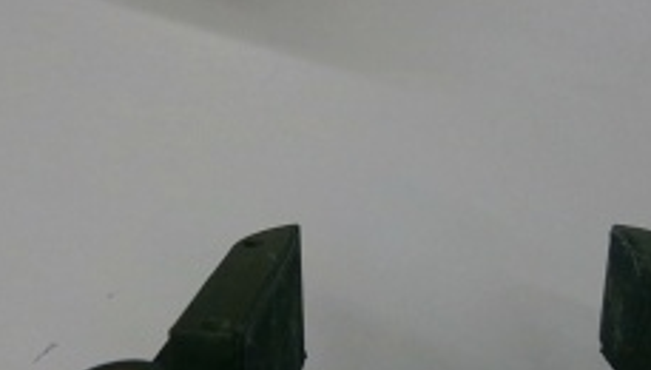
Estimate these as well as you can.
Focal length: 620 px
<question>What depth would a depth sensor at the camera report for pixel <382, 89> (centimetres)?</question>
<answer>20.3</answer>
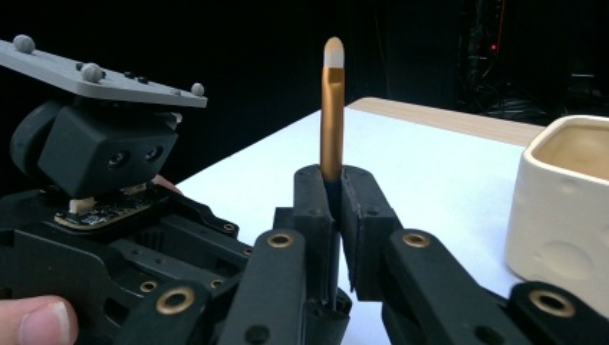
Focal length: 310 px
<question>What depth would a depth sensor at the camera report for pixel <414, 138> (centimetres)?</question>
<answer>46.3</answer>
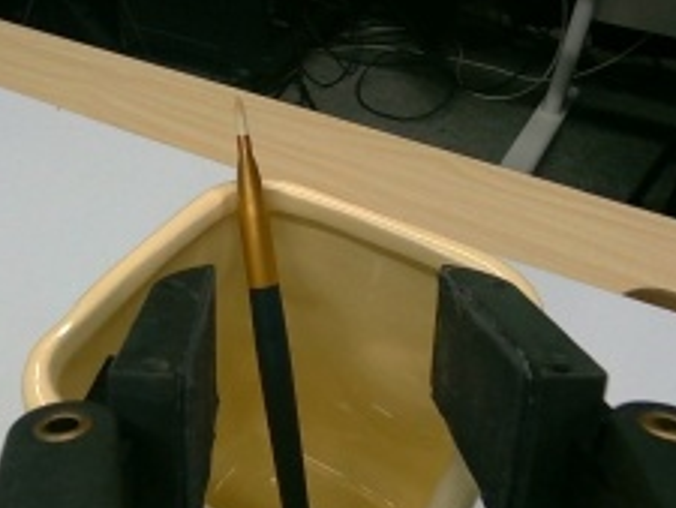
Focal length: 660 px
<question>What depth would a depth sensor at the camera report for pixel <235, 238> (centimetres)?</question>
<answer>16.2</answer>
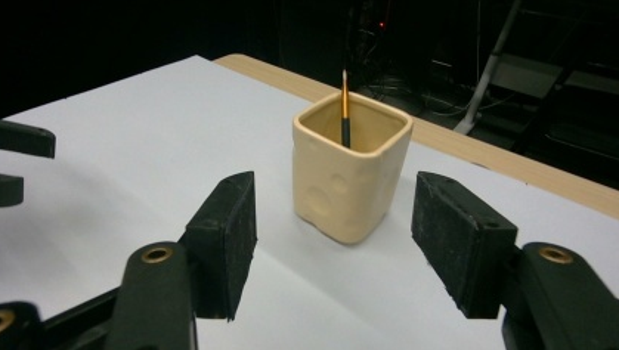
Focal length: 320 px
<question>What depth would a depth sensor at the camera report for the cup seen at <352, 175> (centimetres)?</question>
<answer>23.9</answer>
